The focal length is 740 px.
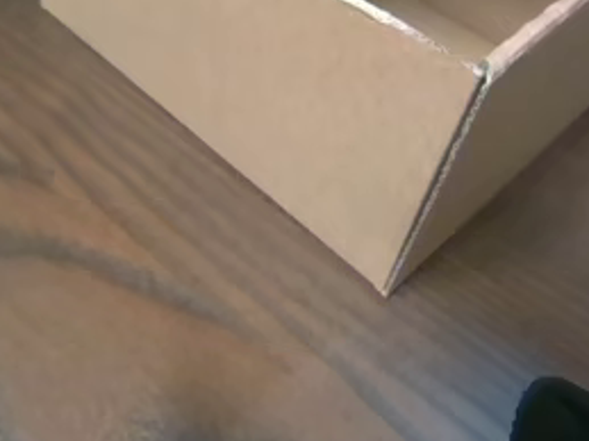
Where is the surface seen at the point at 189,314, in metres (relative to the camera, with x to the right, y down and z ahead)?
(-0.034, 0.030, 0.234)

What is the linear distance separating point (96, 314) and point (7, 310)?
0.03 m

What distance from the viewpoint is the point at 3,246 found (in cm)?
23.8

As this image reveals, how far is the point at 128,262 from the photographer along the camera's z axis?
241mm

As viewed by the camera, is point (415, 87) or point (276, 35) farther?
point (276, 35)

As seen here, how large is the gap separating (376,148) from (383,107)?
1.5 centimetres

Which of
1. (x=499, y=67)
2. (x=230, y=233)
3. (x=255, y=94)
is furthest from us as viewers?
(x=230, y=233)

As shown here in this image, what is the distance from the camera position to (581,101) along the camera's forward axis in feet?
0.92

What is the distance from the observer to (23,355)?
21.7cm

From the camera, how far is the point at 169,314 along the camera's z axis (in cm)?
23.3

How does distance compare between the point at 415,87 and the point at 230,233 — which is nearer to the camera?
the point at 415,87

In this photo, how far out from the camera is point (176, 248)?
0.25 metres

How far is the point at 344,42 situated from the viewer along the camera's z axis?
0.19 metres

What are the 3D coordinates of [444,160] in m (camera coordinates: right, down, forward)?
(0.036, -0.015, 0.194)

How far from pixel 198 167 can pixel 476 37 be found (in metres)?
0.13

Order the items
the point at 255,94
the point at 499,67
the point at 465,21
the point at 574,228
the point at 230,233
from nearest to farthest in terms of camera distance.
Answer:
the point at 499,67 → the point at 255,94 → the point at 230,233 → the point at 574,228 → the point at 465,21

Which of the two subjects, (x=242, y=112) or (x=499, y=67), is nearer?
(x=499, y=67)

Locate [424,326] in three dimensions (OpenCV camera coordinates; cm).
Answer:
(3.9, 3.3, 24.4)

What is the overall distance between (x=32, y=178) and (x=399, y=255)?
0.13m

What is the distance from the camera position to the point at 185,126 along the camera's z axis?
0.28 meters

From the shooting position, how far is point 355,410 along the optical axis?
0.739 ft

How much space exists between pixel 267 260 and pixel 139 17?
0.10m

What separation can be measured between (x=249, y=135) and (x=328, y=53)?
0.06 metres
